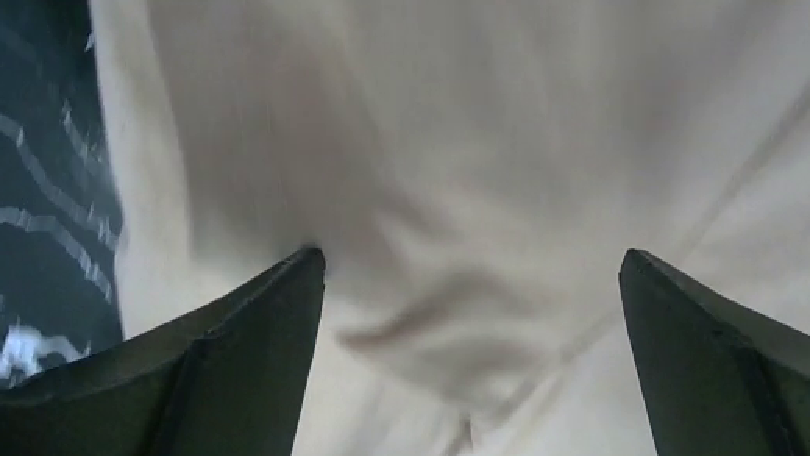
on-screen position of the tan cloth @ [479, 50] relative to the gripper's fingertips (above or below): above
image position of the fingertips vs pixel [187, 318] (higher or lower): higher
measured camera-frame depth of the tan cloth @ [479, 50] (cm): 15.2
